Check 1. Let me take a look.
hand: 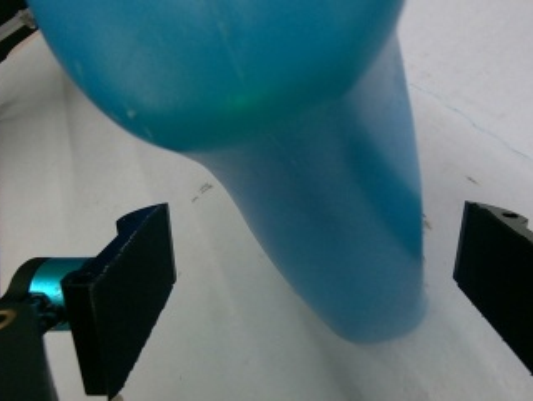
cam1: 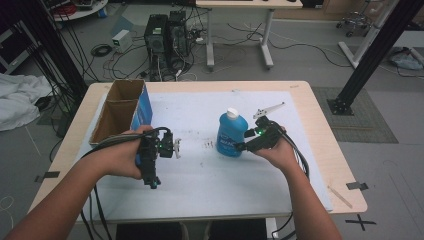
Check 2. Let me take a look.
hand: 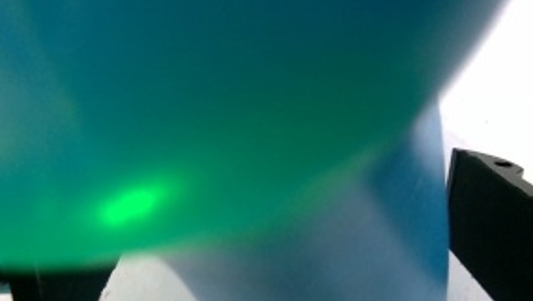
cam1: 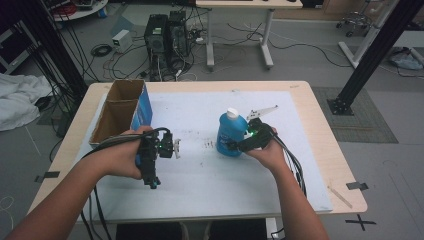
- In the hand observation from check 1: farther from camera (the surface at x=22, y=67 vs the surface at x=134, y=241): The surface at x=22, y=67.
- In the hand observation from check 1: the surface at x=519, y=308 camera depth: 8 centimeters.
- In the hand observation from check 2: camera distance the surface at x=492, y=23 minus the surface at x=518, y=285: 12 centimeters.
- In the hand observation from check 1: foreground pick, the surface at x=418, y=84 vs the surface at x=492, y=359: The surface at x=492, y=359.
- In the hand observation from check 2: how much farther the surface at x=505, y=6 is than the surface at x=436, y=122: 3 centimeters.
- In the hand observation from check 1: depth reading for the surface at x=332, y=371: 15 centimeters.
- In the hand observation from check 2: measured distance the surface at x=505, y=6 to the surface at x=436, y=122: 8 centimeters.
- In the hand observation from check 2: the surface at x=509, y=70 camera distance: 18 centimeters.
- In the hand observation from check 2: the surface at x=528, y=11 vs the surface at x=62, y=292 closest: The surface at x=62, y=292.
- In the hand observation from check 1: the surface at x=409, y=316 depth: 14 centimeters.
